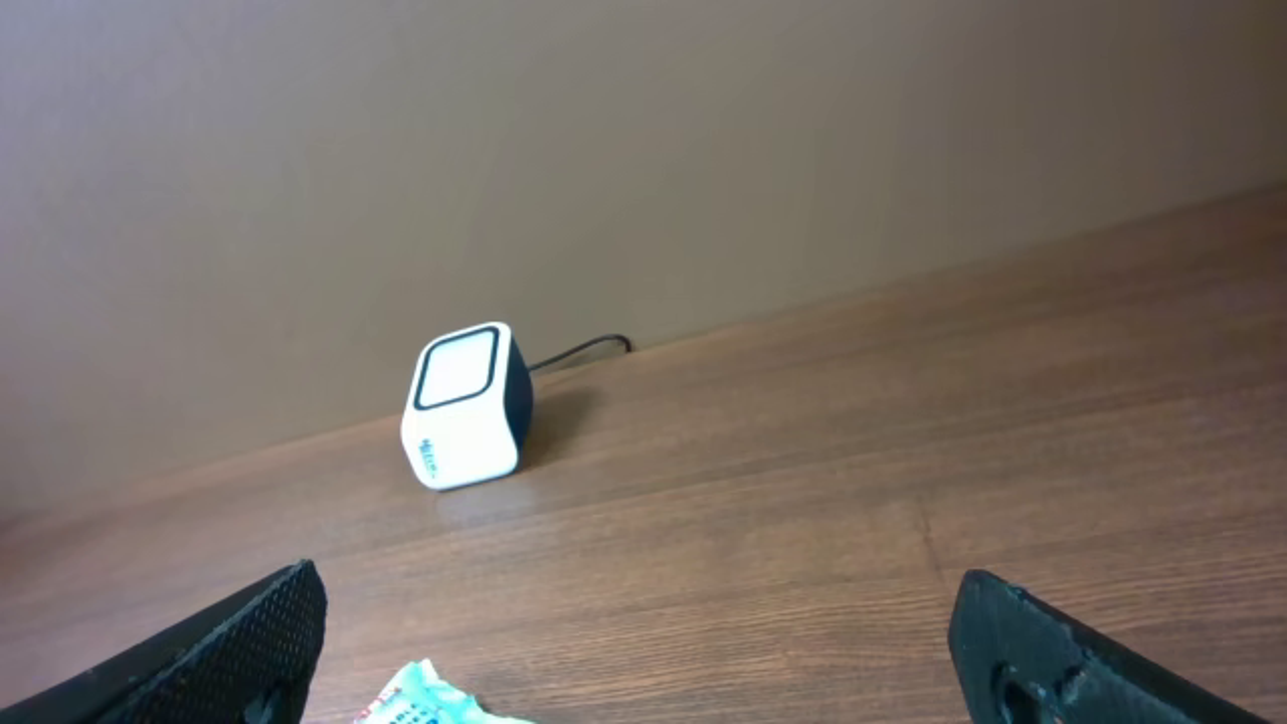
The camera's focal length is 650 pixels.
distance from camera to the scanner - 0.50 meters
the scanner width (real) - 0.11 meters
